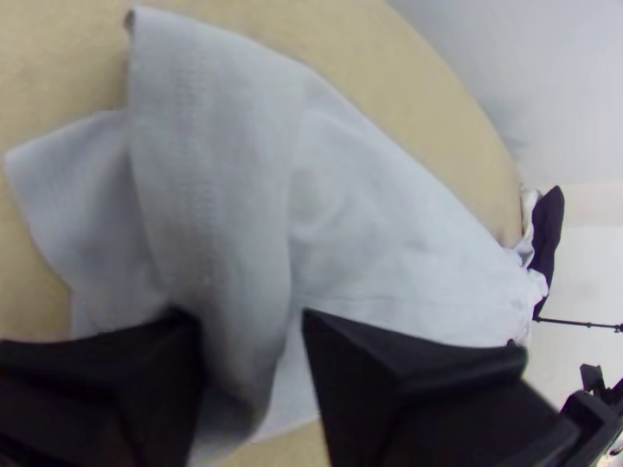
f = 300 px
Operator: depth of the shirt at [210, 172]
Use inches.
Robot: around 3.7 in
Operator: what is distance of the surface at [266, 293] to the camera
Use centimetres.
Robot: around 10.7 cm
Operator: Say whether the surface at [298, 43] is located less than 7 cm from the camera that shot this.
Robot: no
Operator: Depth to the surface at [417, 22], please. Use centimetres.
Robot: around 35.6 cm
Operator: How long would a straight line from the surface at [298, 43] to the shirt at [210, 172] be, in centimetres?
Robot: around 10.8 cm
